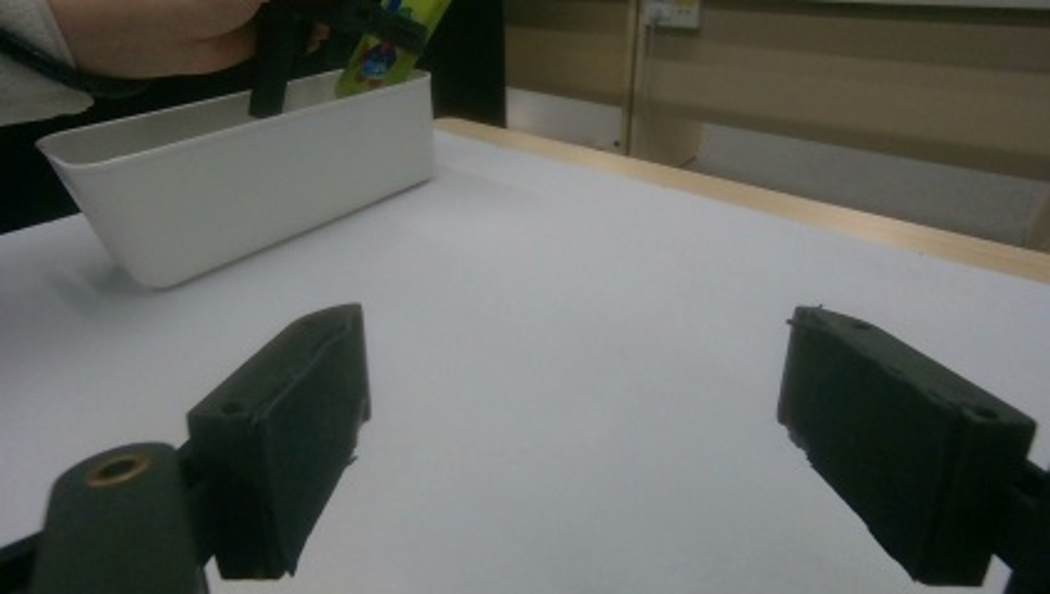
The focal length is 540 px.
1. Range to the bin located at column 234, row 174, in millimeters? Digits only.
368
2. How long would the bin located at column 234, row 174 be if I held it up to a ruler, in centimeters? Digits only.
26.1
